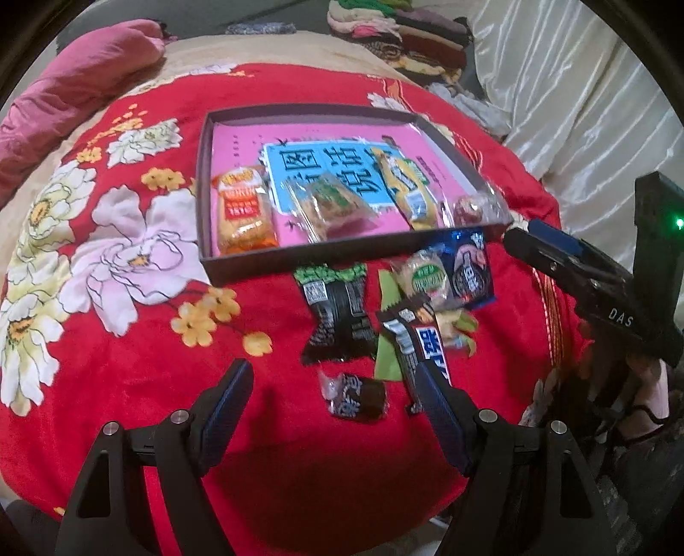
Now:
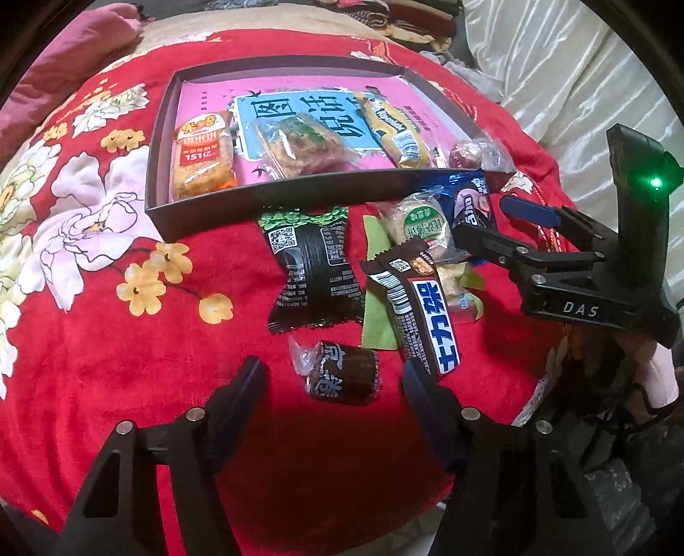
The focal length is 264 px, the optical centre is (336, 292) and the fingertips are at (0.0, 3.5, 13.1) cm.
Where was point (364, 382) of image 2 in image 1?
[376, 405]
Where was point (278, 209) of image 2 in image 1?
[309, 264]
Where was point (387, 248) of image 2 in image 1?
[397, 301]
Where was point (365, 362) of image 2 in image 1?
[377, 390]
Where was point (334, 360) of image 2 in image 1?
[354, 388]
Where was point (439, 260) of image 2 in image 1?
[439, 308]
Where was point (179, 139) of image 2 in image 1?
[221, 190]
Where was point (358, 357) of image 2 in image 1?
[372, 386]
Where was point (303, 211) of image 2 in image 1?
[330, 265]
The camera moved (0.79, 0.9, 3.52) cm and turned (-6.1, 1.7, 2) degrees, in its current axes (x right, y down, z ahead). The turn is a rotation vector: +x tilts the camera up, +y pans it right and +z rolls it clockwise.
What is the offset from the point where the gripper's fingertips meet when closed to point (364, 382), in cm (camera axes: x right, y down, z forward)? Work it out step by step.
In image 1: (376, 405)
Lens distortion: too large to triangulate
Estimated depth ≈ 11.4 cm
Right of the camera = (x - centre x) × depth / focal length = (364 - 336) × 11.4 / 264 = 1.2 cm
Down from the camera = (y - centre y) × depth / focal length = (382 - 292) × 11.4 / 264 = 3.9 cm
From the fingertips = (right, down, depth) - fingertips = (1.2, 3.9, 11.4) - (0.0, 3.5, 13.1) = (1.2, 0.4, -1.7) cm
Between the fingers? yes
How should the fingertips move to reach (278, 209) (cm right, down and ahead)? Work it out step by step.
In image 1: (309, 264)
Lens distortion: too large to triangulate
Estimated depth ≈ 13.8 cm
Right of the camera ≈ -3.2 cm
Down from the camera ≈ -4.6 cm
From the fingertips = (right, down, depth) - fingertips = (-3.2, -4.6, 13.8) - (0.0, 3.5, 13.1) = (-3.2, -8.1, 0.7) cm
Between the fingers? no
